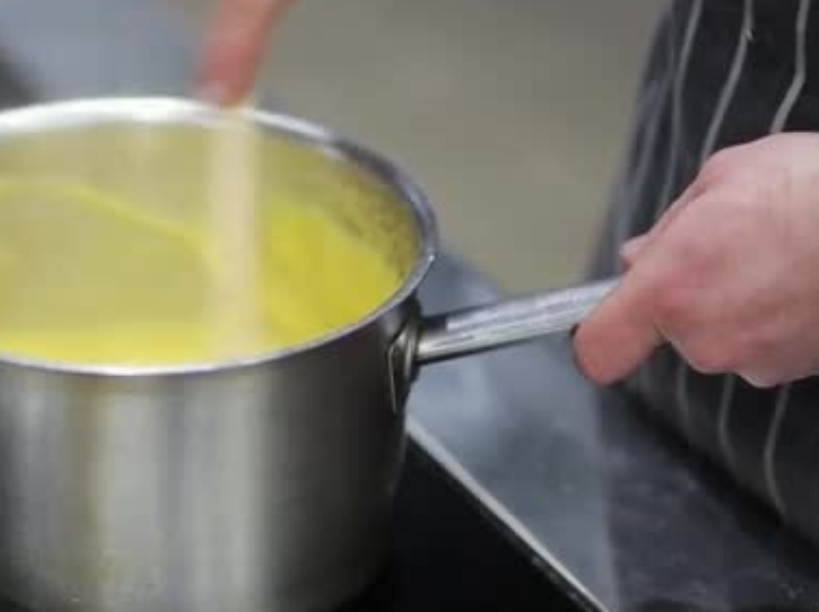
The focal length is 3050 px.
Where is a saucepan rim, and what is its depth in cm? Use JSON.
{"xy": [122, 113], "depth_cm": 113.4}
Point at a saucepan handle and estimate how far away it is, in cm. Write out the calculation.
Position in the image: (489, 328)
Edges: (392, 361), (618, 283)
Size in the image = √((618 − 392)² + (361 − 283)²) = 239 px
Actual size ≈ 7.9 cm
Distance = focal length × actual size / size in the image = 3050 × 7.9 / 239 = 100.8 cm
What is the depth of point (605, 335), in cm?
99.1
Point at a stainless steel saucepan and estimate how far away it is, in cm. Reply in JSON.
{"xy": [153, 443], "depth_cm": 96.7}
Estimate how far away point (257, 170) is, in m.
1.141
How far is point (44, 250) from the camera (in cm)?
117.2
